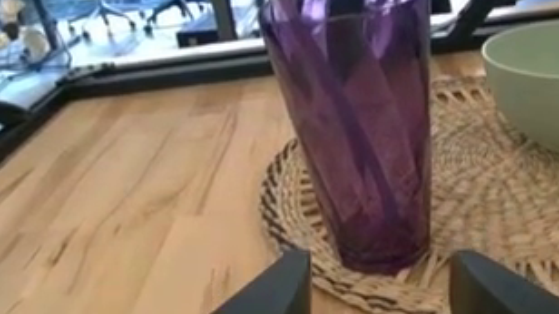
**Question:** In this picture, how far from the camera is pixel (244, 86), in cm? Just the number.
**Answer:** 73.5

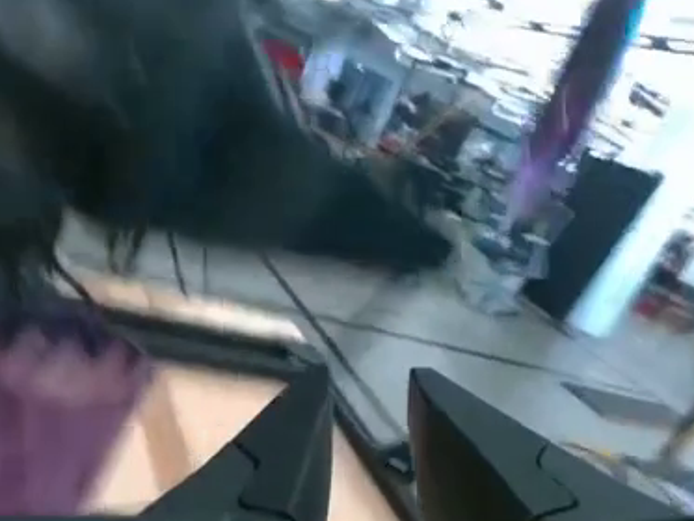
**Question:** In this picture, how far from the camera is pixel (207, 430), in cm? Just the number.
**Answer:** 53.7

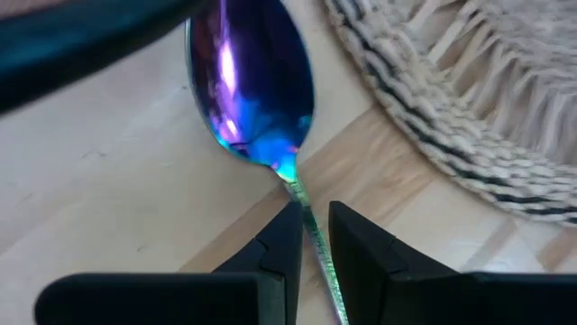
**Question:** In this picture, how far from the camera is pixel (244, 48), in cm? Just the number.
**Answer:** 10.0

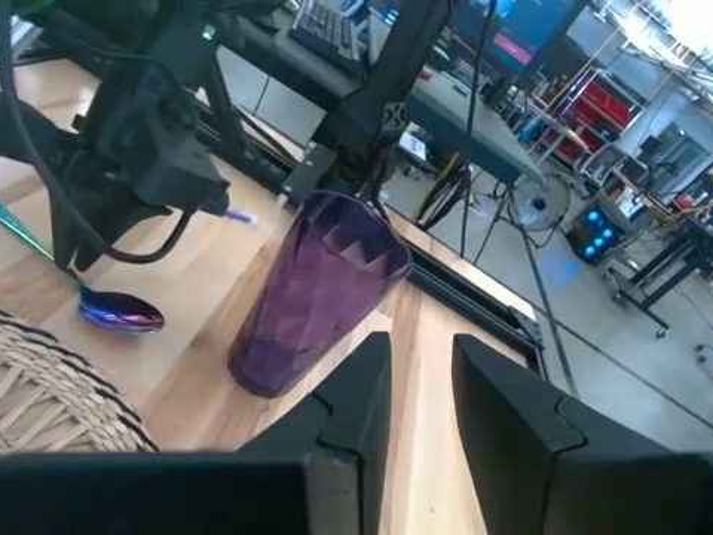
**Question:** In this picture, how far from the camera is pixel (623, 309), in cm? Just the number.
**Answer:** 420.0

